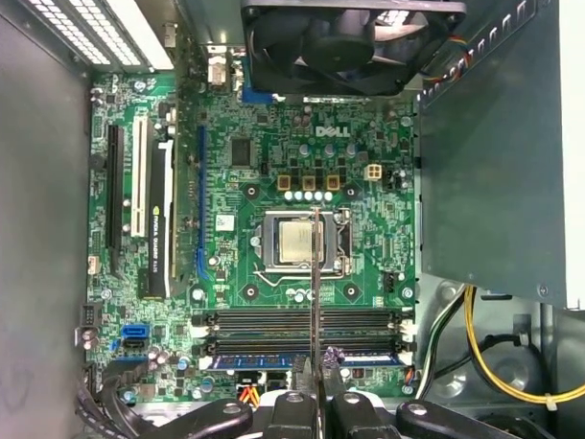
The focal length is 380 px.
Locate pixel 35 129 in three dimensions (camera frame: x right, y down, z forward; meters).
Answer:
(-0.152, -0.053, 0.224)

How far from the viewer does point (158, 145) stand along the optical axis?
8.57 inches

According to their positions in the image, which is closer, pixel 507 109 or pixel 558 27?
pixel 558 27

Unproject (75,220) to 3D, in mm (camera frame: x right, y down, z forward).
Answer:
(-153, 1, 265)

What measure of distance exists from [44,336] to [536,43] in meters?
0.309

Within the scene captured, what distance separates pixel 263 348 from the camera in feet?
0.904

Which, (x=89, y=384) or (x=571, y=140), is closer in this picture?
(x=571, y=140)

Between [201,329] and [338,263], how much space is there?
0.108 m

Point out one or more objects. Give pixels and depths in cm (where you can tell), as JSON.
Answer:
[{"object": "black fan", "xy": [345, 35], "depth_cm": 17.7}, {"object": "ram", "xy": [316, 295]}, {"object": "processor socket", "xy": [298, 242], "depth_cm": 28.0}]

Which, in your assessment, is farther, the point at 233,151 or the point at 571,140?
the point at 233,151

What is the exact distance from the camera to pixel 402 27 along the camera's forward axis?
0.570ft

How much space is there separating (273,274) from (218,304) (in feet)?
0.152

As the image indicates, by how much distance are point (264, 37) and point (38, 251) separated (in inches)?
7.11

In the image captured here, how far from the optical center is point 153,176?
0.705 ft

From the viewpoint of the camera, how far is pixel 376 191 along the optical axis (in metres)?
0.292

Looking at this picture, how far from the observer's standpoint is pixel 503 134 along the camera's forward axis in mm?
193

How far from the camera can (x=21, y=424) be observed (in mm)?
210

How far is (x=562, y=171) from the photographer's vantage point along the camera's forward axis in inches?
6.02
